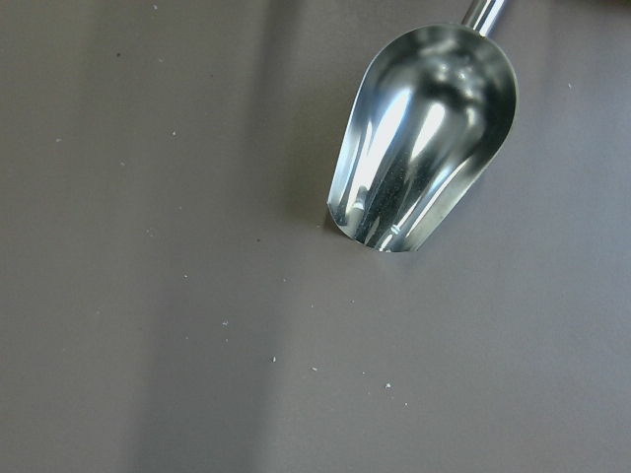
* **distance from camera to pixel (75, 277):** 13 inches
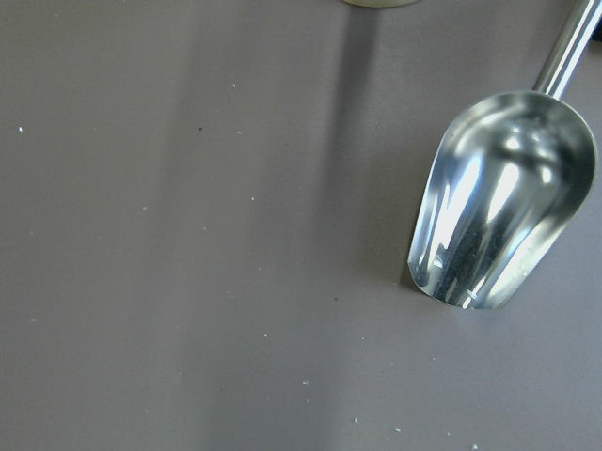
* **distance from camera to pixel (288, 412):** 12 inches
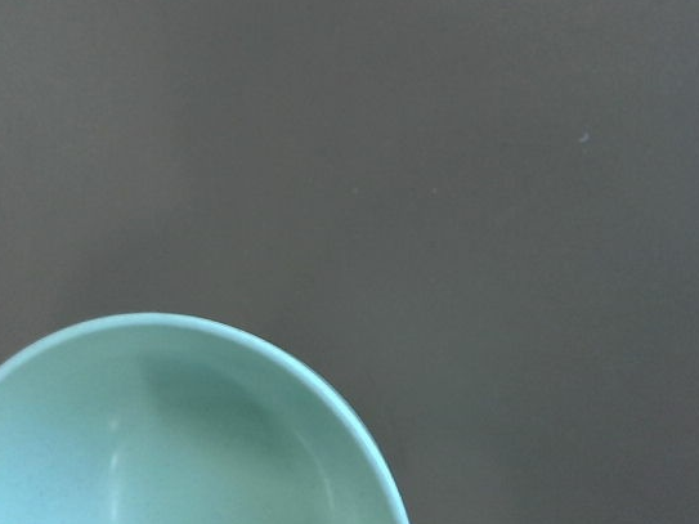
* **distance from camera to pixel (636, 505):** 7 inches
